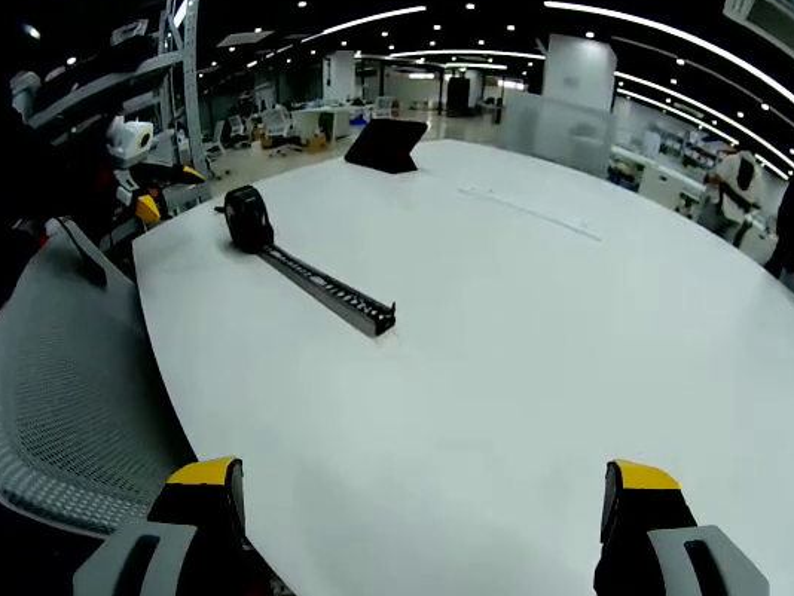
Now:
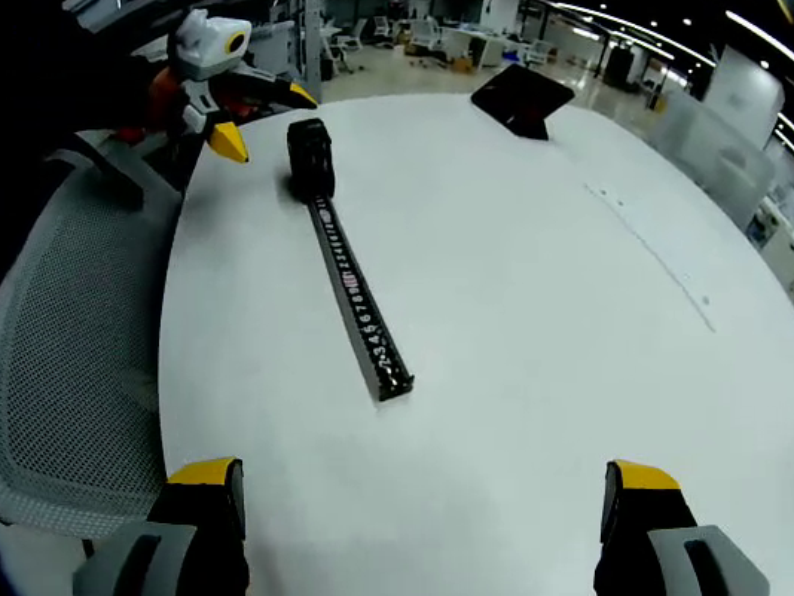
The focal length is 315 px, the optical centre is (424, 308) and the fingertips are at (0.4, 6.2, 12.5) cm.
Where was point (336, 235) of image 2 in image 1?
[291, 261]
